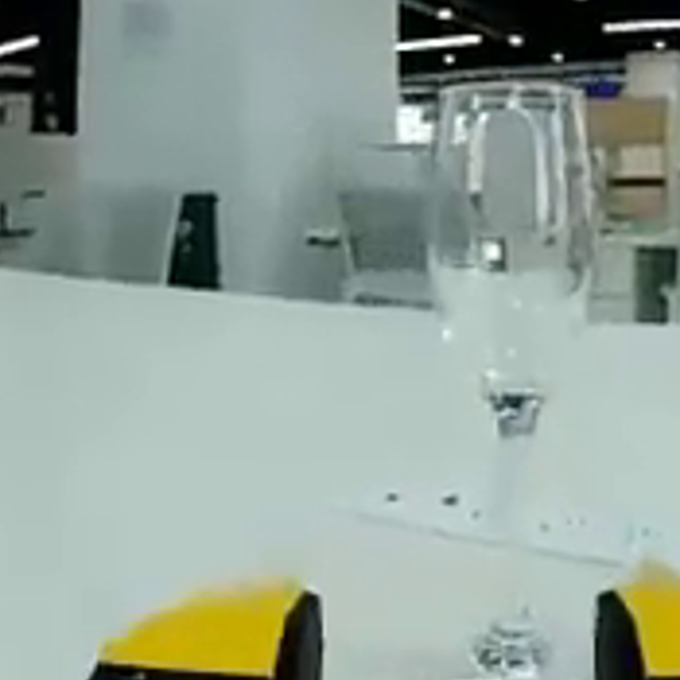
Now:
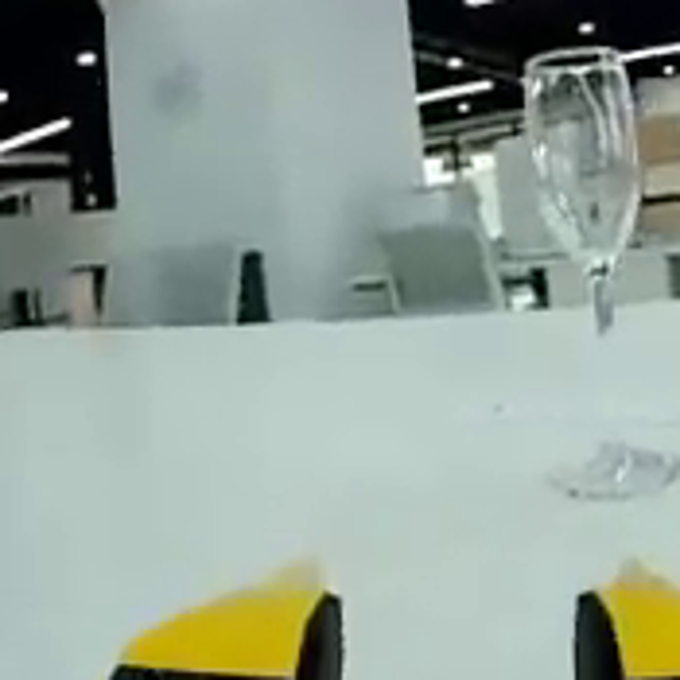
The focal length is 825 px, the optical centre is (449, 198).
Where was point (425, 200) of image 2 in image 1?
[394, 158]
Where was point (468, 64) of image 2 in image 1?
[457, 16]
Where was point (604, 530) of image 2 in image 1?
out of view
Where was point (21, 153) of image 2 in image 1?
out of view
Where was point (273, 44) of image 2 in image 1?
out of view
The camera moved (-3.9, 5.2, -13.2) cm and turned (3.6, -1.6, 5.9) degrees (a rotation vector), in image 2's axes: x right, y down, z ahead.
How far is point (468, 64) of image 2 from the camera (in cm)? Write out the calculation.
In image 1: (457, 16)
Lens distortion: small
With the camera's turn undone = (457, 16) rotated by (-3.6, 1.6, -5.9) degrees = (464, 69)
Parallax in y = 69 − 64 = 5 px, too small to triangulate
Depth by eye ≈ 463.8 cm
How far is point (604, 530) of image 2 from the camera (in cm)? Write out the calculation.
In image 1: out of view, so can't triangulate
Depth by eye ≈ 33.1 cm
